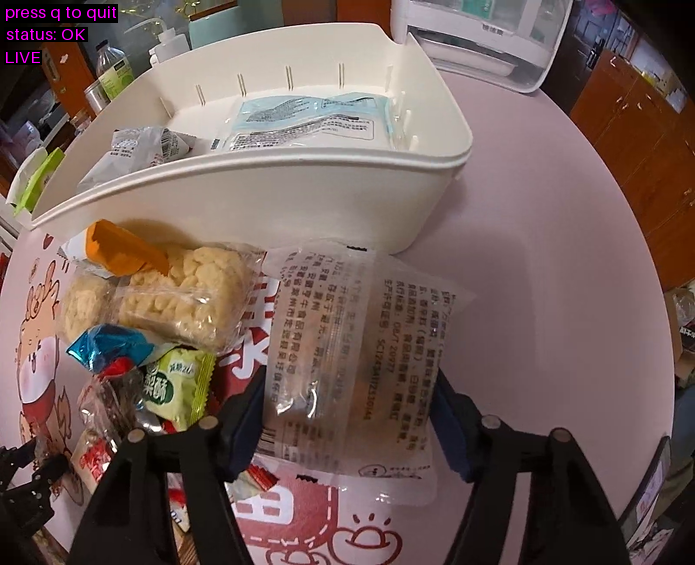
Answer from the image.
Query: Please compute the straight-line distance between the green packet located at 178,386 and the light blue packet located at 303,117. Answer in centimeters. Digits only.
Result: 20
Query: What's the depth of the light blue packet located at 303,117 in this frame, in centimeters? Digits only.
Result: 17
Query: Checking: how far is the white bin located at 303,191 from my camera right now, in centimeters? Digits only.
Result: 10
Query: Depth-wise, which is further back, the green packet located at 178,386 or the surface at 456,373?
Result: surface at 456,373
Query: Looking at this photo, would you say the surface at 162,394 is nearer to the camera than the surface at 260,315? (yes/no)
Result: Yes
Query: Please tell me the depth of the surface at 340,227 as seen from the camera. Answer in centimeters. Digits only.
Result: 13
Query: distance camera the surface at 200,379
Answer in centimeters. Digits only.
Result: 12
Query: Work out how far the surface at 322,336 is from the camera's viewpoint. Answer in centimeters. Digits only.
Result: 10
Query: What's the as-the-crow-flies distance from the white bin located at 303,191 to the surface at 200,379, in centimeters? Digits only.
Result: 11
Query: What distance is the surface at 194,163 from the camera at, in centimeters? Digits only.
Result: 8
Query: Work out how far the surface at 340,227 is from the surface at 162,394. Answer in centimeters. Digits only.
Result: 13
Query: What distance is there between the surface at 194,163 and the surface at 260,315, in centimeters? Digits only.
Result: 9
